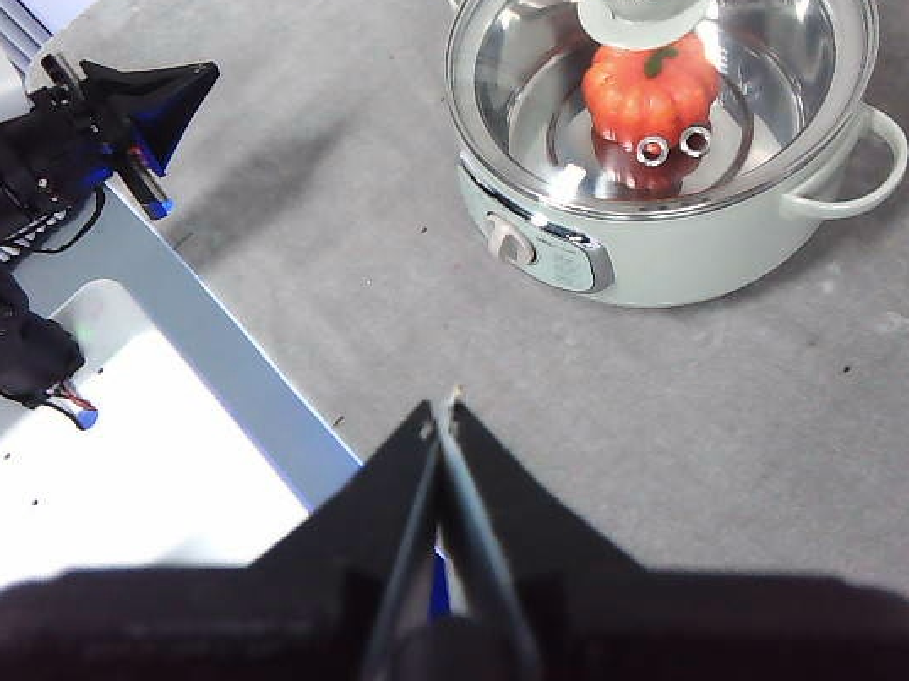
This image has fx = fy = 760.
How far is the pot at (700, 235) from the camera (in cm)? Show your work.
Actual span ≈ 22.9 cm
Opposite edges: (458, 144), (878, 46)
Span in pixels = sqrt((878 - 458)^2 + (144 - 46)^2) = 431 px
Distance = focal length * actual span / span in pixels = 760 * 22.9 / 431 = 40.4 cm
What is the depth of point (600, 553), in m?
0.08
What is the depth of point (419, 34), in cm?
67.7
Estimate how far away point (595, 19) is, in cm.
41.6
